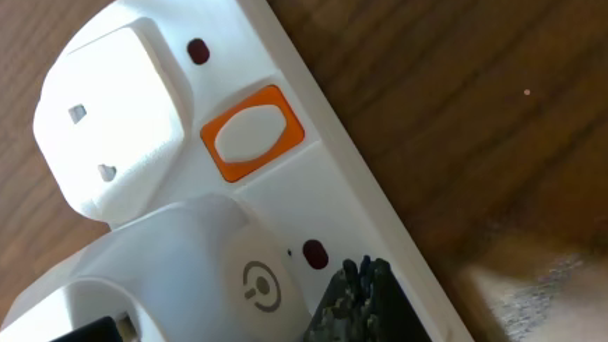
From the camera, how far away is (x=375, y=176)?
0.390 ft

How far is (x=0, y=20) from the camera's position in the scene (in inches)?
7.01

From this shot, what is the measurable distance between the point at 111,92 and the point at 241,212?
0.158 ft

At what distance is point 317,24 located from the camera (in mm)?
120

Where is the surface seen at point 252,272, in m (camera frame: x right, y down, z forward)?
(-0.009, 0.018, 0.085)

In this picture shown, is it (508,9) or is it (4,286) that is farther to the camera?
(4,286)

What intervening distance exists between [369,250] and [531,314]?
4.3cm

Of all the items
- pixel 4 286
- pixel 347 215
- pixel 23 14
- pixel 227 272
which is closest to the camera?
pixel 227 272

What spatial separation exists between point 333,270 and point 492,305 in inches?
1.66

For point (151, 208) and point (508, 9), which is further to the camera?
point (151, 208)

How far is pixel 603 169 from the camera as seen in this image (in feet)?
0.310

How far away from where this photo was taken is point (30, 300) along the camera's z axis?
0.097m

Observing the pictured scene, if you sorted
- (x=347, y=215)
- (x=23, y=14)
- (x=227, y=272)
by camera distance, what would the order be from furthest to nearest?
(x=23, y=14) > (x=347, y=215) > (x=227, y=272)

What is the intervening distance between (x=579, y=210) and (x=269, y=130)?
0.240 feet

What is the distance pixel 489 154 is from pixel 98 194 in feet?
0.326

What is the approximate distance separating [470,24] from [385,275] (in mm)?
62

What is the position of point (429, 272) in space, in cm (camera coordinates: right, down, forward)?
(3.1, 2.5, 11.1)

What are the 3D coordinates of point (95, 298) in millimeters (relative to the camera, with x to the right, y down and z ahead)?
(-35, 21, 81)

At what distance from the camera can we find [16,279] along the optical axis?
0.643 ft

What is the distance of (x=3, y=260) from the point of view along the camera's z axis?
0.198 metres

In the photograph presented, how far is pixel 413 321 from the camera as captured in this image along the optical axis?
73 mm

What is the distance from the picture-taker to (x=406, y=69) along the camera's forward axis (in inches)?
4.38
